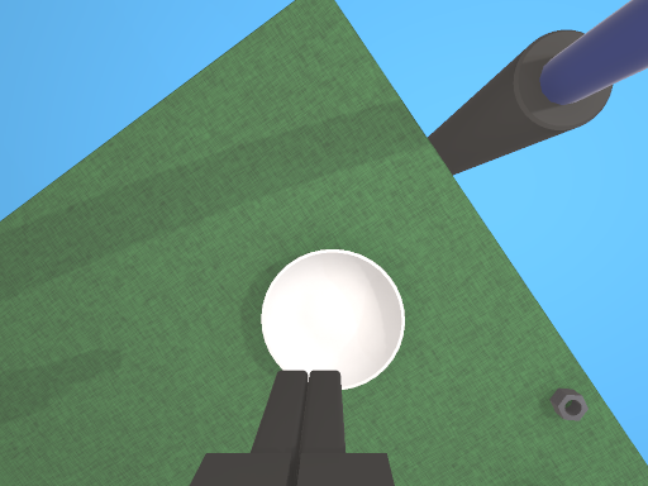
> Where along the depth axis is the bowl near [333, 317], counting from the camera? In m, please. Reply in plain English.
The distance from the camera to the bowl near [333, 317] comes out to 0.350 m.
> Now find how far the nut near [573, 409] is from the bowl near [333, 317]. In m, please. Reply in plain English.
The actual distance between the bowl near [333, 317] and the nut near [573, 409] is close to 0.259 m.
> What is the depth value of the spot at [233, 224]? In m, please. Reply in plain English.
Looking through the camera, the spot at [233, 224] is about 0.352 m away.
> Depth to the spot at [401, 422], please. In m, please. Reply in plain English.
The distance between the lens and the spot at [401, 422] is 0.359 m.
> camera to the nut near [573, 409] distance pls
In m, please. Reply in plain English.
Relative to the camera, the nut near [573, 409] sits at a depth of 0.346 m.
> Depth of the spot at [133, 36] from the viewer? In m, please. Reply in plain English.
Measured from the camera, the spot at [133, 36] is 1.008 m away.
